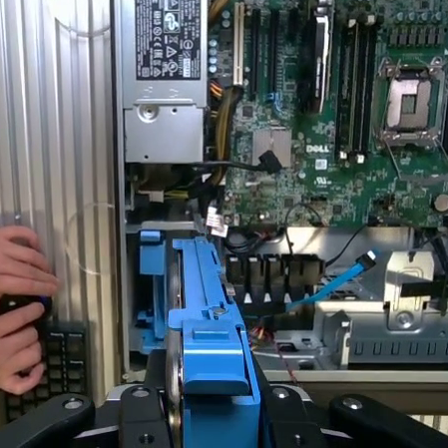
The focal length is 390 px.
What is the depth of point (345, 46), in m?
0.428
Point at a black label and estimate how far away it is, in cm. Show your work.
Location: (167, 16)
Endpoints: (136, 36), (200, 36)
Span in pixels = 200 - 136 = 64 px
Real span ≈ 4.9 cm
Depth = focal length · real span / span in pixels = 390 · 4.9 / 64 = 29.9 cm
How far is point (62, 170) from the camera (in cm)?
49.4
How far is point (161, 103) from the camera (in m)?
0.309
